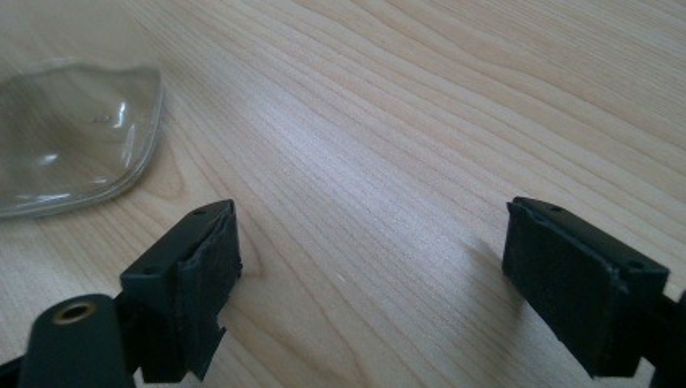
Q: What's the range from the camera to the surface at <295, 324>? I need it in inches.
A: 3.9 inches, roughly.
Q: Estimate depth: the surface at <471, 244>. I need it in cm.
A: About 10.9 centimeters from the camera.
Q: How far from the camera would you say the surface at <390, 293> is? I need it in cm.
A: It's about 10.2 centimeters away.
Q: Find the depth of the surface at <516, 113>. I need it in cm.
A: 13.3 centimeters from the camera.
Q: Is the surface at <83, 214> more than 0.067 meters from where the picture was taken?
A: Yep.
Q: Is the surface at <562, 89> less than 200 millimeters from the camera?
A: Yep.
